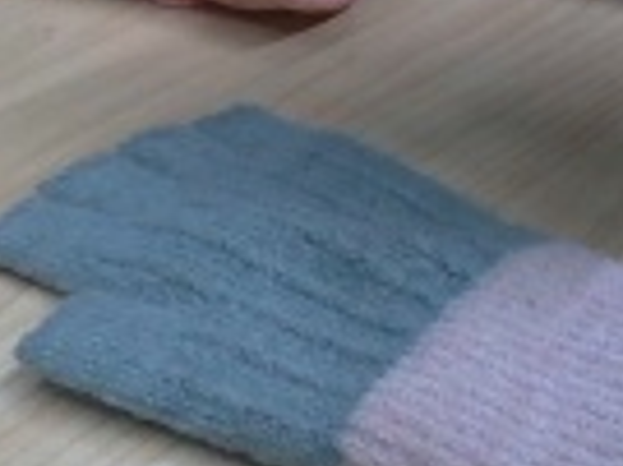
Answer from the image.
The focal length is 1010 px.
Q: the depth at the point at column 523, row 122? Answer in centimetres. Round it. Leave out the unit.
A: 30
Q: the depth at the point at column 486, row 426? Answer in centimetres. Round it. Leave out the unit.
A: 17
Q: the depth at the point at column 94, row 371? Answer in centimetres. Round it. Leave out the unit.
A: 18
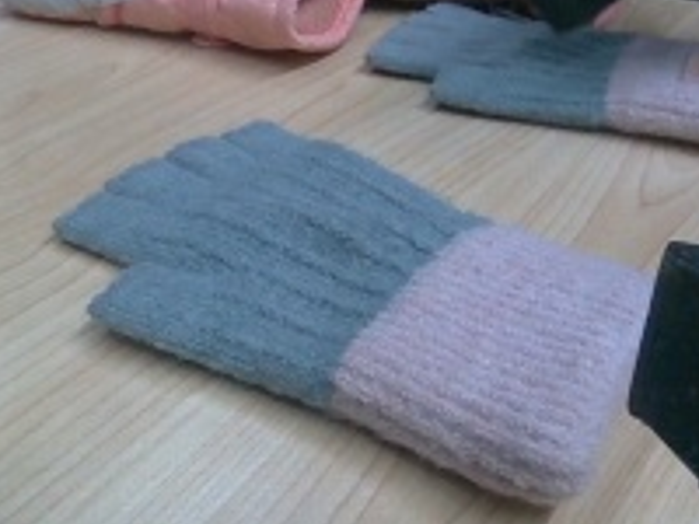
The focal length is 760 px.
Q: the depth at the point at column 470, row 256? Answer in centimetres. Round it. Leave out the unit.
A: 20
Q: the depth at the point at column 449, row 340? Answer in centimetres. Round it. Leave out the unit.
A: 17
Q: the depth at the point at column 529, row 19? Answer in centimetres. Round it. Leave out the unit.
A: 39
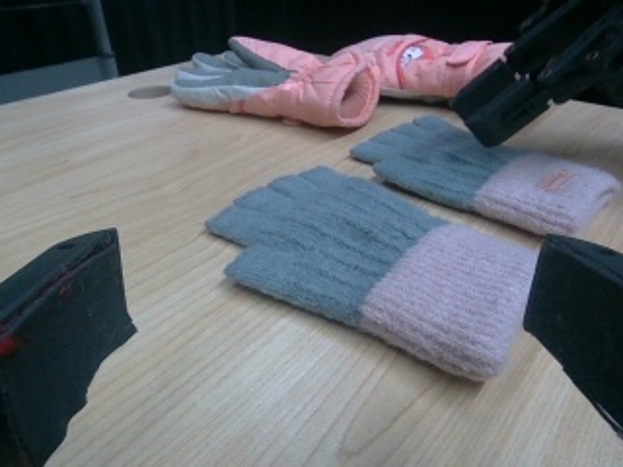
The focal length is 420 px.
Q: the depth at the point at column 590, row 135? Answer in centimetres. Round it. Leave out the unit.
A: 35
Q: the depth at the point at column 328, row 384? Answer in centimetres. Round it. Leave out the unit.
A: 15
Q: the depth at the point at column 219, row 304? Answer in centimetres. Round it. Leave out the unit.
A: 18
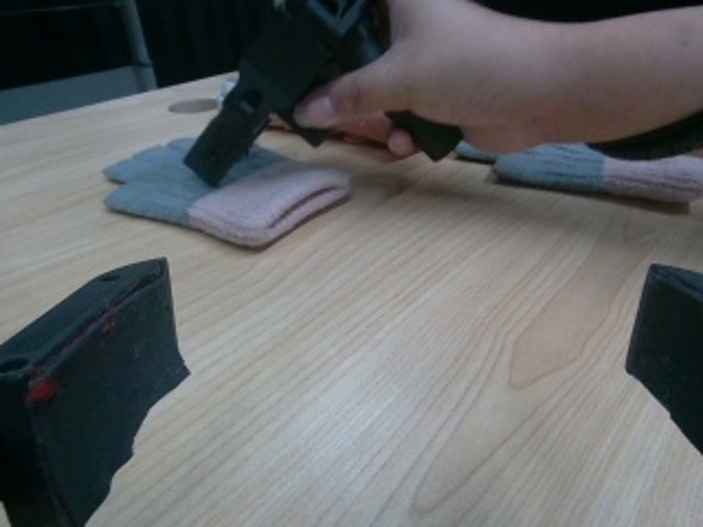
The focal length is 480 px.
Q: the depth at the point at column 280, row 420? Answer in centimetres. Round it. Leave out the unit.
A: 16
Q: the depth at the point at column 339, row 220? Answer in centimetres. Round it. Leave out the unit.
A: 27
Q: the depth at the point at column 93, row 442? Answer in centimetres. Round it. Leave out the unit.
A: 7
